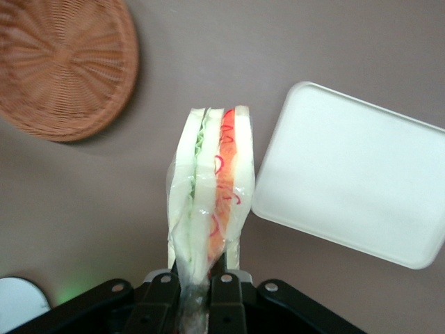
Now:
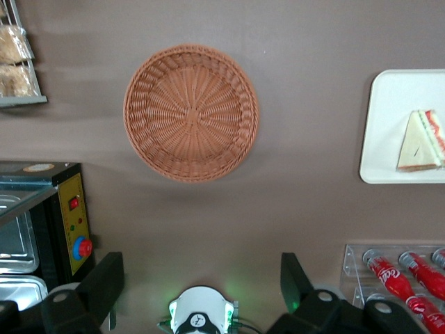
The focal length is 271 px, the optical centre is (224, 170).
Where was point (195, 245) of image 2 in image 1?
[32, 223]
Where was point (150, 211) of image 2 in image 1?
out of view
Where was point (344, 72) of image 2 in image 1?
[262, 68]
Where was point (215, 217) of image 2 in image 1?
[66, 195]
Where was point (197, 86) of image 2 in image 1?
[78, 21]
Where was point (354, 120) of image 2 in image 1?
[260, 131]
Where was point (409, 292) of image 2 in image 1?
out of view
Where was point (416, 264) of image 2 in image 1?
out of view
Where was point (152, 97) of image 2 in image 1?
[20, 14]
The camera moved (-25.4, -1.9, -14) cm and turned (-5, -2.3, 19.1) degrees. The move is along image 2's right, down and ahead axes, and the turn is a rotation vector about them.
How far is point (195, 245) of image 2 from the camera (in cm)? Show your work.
Match in image 1: (32, 223)
Lens distortion: small
Without the rotation = (32, 223) rotated by (5, 2.3, -19.1) degrees = (74, 253)
Disparity in x = 74 − 195 = -121 px
Pixels from centre = 74 − 224 = -150 px
Depth = (focal length × move right − pixels from centre × move ahead) ÷ disparity = (271 × (-25.4) − (-150) × (-14)) ÷ (-121) = (-6883.4 − 2100) ÷ (-121) = -8983.4 ÷ (-121) = 74.2 cm
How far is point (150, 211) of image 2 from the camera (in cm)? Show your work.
Match in image 1: out of view, so can't triangulate
Estimated depth ≈ 70.9 cm
